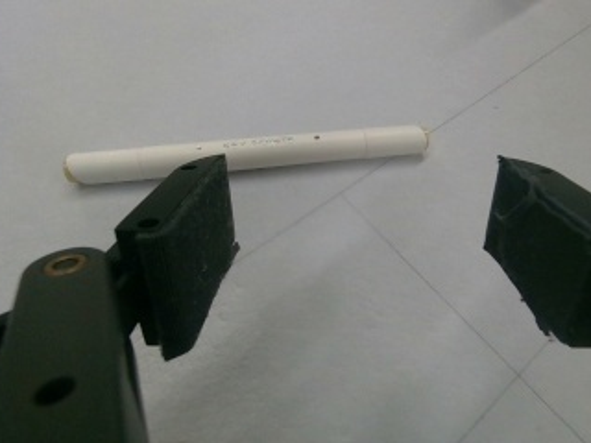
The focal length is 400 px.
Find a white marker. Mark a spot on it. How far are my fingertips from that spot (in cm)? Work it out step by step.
Where the fingertips would meet: pixel (352, 204), depth ≈ 10.8 cm
White marker: pixel (143, 163), depth ≈ 15.6 cm
Forward = object depth - fingertip depth = 15.6 - 10.8 = 4.8 cm
Right of the fingertips ≈ -7.9 cm
Down from the fingertips ≈ -1.8 cm
Total distance = √(forward² + right² + down²) = √(4.8² + (-7.9)² + (-1.8)²) = 9.4 cm
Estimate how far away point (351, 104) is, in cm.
19.1
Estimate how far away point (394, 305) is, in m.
0.143
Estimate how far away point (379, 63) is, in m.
0.207
